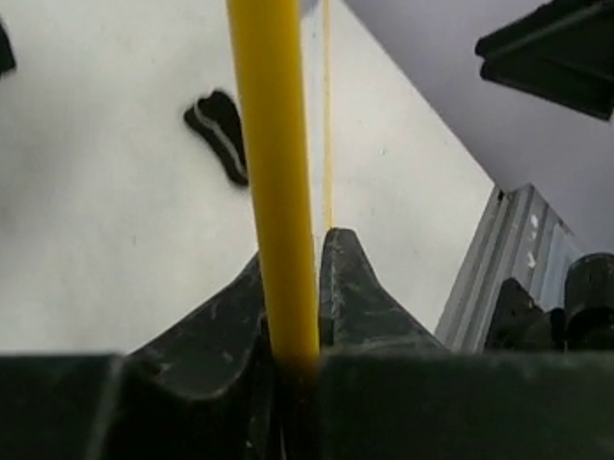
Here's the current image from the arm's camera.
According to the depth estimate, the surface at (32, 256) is 15.0 inches from the camera.
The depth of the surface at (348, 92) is 26.8 inches.
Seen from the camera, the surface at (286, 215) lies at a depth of 2.9 inches.
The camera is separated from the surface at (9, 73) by 16.0 inches.
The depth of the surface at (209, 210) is 19.0 inches.
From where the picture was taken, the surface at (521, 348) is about 24.1 inches away.
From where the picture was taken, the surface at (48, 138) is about 16.5 inches away.
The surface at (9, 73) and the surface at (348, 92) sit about 13.8 inches from each other.
